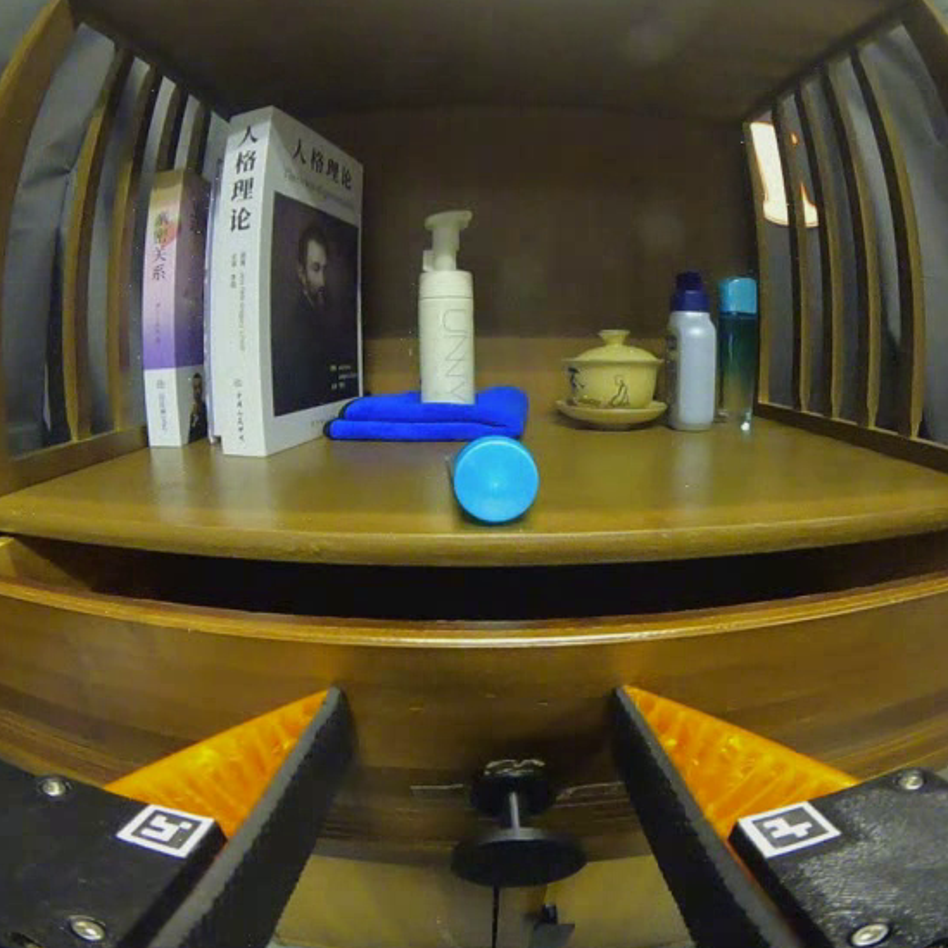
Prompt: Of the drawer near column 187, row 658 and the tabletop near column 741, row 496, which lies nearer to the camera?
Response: Of the two, the drawer near column 187, row 658 and the tabletop near column 741, row 496, the one nearest the camera is the drawer.

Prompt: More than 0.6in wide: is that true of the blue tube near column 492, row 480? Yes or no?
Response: Yes.

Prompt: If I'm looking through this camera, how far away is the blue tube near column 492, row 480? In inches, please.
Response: The depth of the blue tube near column 492, row 480 is 8.5in.

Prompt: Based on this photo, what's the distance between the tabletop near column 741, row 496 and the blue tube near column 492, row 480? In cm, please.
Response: Straight-line distance, the tabletop near column 741, row 496 to the blue tube near column 492, row 480: 12.5cm.

